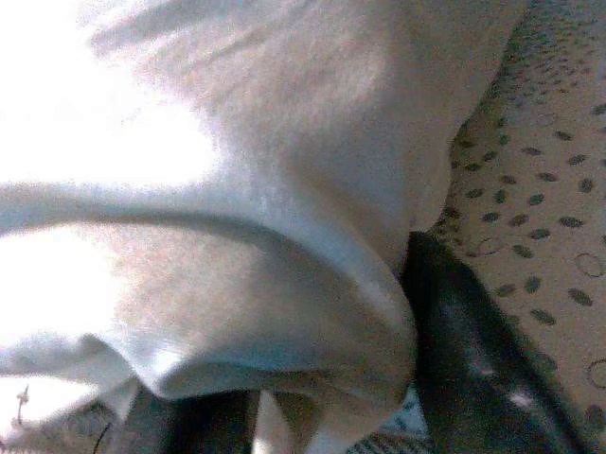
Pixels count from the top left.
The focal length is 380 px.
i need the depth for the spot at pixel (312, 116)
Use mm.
63 mm
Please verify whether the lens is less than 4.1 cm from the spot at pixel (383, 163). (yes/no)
No
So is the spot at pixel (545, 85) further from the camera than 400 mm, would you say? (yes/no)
No
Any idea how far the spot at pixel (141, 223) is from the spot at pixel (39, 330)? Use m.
0.027 m
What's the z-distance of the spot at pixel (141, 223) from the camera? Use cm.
6.1 cm
